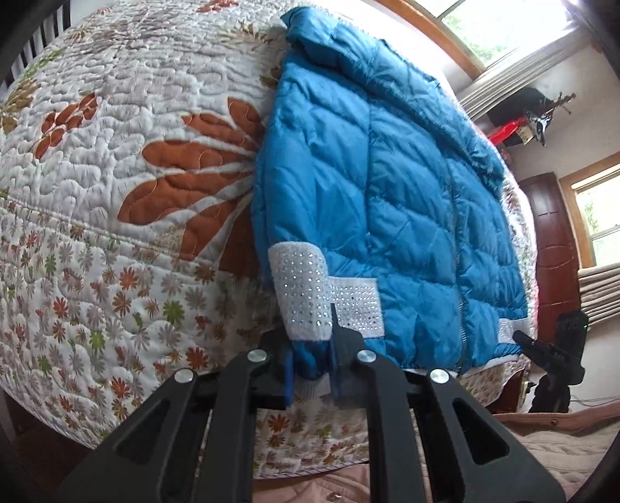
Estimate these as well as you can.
- Order the blue quilted puffer jacket seen at <388, 186> and the quilted bedspread seen at <116, 174> by distance to the camera: which is closest? Reply in plain English.
- Of the blue quilted puffer jacket seen at <388, 186> and the quilted bedspread seen at <116, 174>, nearest the camera position is the quilted bedspread.
- Who's closer to the camera, the spot at pixel <275, 121> or the spot at pixel <484, 317>? Reply in plain English.
- The nearer to the camera, of the spot at pixel <275, 121> and the spot at pixel <484, 317>, is the spot at pixel <275, 121>.
- Compute the depth of the spot at pixel <219, 330> in camera coordinates. (Unit: m) Reply in plain English.
- The camera is separated from the spot at pixel <219, 330> by 0.13 meters.
- From where this photo was taken, how far away is the spot at pixel <154, 97> in m? Reply in plain English.
- From where the picture was taken, the spot at pixel <154, 97> is about 0.13 meters away.
- Which of the spot at pixel <298, 71> and the spot at pixel <274, 452> is at the front, depth-wise? Reply in plain English.
- Looking at the spot at pixel <298, 71> and the spot at pixel <274, 452>, what sits nearer the lens is the spot at pixel <274, 452>.
- Find the real distance, not the image one, between the blue quilted puffer jacket seen at <388, 186> and the spot at pixel <219, 330>. (Unit: m) Reply in plain English.
- The real-world distance between the blue quilted puffer jacket seen at <388, 186> and the spot at pixel <219, 330> is approximately 0.16 meters.
- From the camera, how far is the spot at pixel <295, 450> in m? Reply in plain English.
- The depth at the spot at pixel <295, 450> is 0.12 meters.
